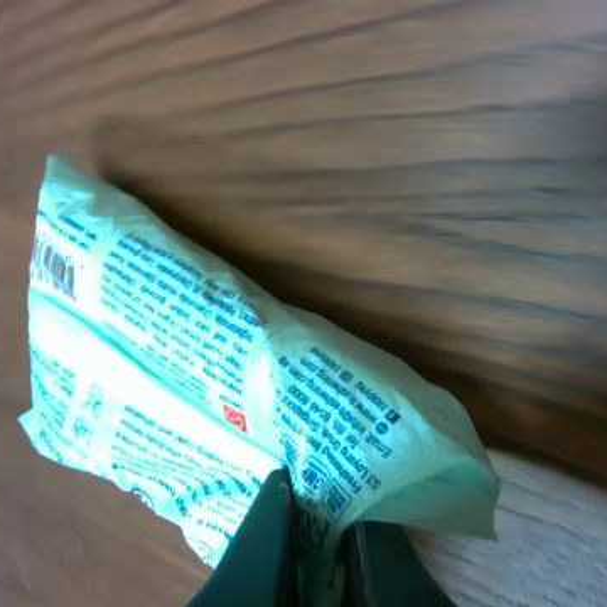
Operator: Relative to the hand, does the crinkled pale-green packet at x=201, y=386 fall on the left or right?
Robot: left
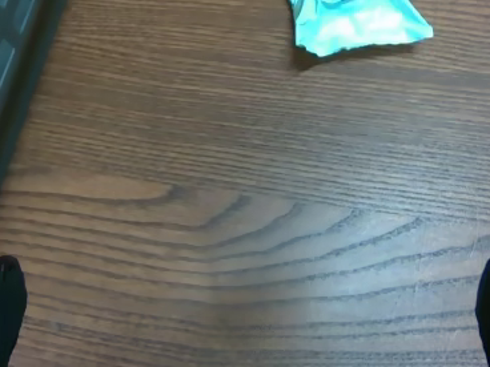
Operator: Relative to the hand, does the teal packet fall on the left or right?
Robot: right
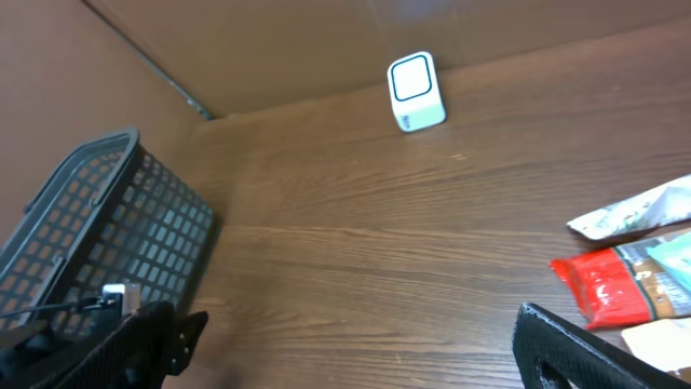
Operator: Relative to the hand, does the teal packet fall on the left or right?
Robot: right
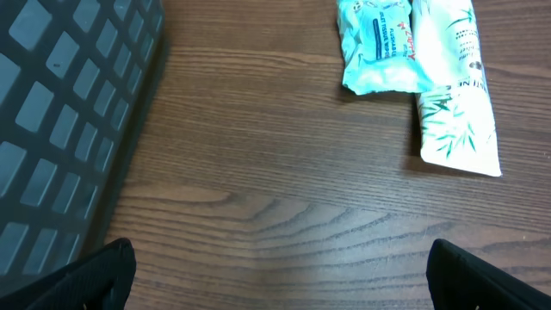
Operator: Relative to the hand, does the teal packet at x=381, y=67 fall on the left or right?
Robot: right
